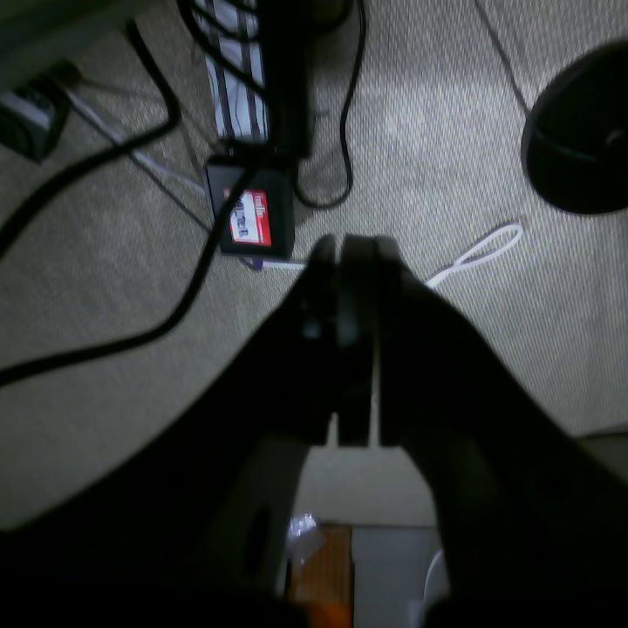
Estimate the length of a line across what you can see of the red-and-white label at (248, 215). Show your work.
Real span ~ 7.0 cm
Endpoints: (247, 190), (251, 243)
Apparent span = sqrt((251 - 247)**2 + (243 - 190)**2) = 53 px
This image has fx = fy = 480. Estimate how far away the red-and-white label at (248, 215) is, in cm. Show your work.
Distance from the camera = focal length * real span / apparent span = 480 * 7.0 / 53 = 63.4 cm
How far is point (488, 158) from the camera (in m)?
0.63
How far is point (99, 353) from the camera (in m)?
0.94
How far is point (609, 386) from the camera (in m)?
0.97
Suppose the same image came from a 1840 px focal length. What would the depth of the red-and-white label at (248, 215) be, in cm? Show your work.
Distance from the camera = focal length * real span / apparent span = 1840 * 7.0 / 53 = 243.0 cm
